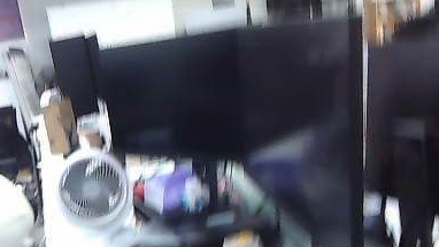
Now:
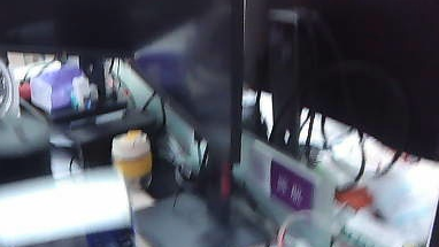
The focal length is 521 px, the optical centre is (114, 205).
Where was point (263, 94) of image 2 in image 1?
[389, 201]
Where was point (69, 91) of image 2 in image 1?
[181, 193]
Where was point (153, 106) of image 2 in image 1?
[266, 210]
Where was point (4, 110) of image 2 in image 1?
[118, 209]
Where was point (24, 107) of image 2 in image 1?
[137, 207]
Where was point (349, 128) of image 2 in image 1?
out of view
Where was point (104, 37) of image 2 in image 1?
[218, 142]
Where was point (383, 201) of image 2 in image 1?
out of view
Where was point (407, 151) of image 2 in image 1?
out of view
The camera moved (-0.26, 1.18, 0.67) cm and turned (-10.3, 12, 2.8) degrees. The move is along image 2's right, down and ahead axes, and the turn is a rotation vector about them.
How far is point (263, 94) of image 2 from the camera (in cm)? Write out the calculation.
Same point in image 1: (389, 201)
Lens distortion: small
With the camera's turn undone = (389, 201) rotated by (10.3, -12, -2.8) degrees = (263, 100)
Parallax in y = 100 - 94 = 6 px, too small to triangulate
Estimated depth ≈ 108.6 cm
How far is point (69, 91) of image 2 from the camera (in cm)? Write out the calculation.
Same point in image 1: (181, 193)
Lens distortion: small
With the camera's turn undone = (181, 193) rotated by (10.3, -12, -2.8) degrees = (68, 97)
Parallax in y = 97 - 91 = 6 px, too small to triangulate
Estimated depth ≈ 135.3 cm
